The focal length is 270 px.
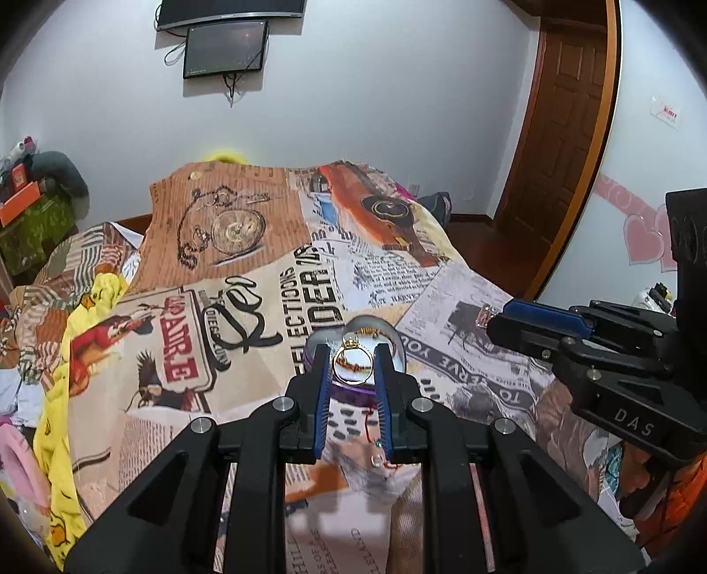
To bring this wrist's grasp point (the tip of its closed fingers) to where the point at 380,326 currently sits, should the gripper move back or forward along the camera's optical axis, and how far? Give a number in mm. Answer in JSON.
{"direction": "forward", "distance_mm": 164}

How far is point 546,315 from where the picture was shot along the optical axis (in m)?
0.129

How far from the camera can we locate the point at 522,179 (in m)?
1.754

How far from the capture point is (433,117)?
147.7 centimetres

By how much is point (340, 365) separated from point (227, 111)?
142.5 centimetres

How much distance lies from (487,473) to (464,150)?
2106mm

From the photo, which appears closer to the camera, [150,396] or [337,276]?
[150,396]

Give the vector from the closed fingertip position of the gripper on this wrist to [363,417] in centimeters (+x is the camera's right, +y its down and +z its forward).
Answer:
(0.8, 8.5, 9.5)

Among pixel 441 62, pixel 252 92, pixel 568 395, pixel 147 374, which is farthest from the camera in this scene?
pixel 441 62

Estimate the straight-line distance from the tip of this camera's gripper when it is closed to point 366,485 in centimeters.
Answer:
12.5

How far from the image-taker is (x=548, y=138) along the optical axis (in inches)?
55.39

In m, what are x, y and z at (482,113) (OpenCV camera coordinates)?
(0.939, -1.257, 1.539)

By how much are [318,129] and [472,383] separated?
4.838ft

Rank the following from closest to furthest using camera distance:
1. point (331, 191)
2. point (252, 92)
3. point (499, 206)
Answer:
point (331, 191) < point (252, 92) < point (499, 206)

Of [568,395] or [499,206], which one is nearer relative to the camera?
[568,395]

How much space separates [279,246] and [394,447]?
0.524m

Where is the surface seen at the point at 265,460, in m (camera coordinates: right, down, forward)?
(-0.022, 0.044, 0.055)

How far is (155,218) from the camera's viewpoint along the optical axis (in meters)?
0.540

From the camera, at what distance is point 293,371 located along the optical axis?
0.838ft

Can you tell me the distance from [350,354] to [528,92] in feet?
7.900

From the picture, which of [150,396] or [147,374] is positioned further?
[147,374]

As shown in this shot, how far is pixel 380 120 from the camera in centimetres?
140.3

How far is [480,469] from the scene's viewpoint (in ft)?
0.204

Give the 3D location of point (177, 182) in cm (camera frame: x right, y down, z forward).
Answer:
(-45.1, -26.1, 54.9)

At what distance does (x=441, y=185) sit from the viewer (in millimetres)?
1864

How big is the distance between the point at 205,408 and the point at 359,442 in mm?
153

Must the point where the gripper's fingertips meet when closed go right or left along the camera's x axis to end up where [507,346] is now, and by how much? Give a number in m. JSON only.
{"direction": "right", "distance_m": 0.084}
